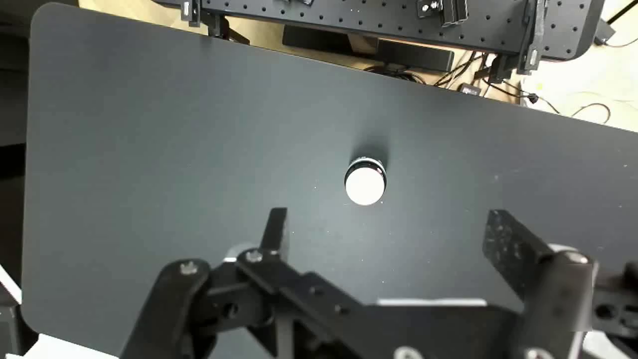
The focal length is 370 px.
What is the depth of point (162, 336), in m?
0.082
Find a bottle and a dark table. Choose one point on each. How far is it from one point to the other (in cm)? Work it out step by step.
Bottle: pixel (365, 186), depth ≈ 52.7 cm
Dark table: pixel (174, 125), depth ≈ 66.4 cm
Offset in the image plane ≈ 34.8 cm
Depth offset = 66.4 - 52.7 = 13.7 cm
Straight-line distance = sqrt(offset in the image plane^2 + depth offset^2) = sqrt(34.8^2 + 13.7^2) = 37.4 cm
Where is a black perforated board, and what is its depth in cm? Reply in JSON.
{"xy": [379, 15], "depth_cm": 56.4}
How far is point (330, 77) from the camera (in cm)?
61.0
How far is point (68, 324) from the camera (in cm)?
79.8
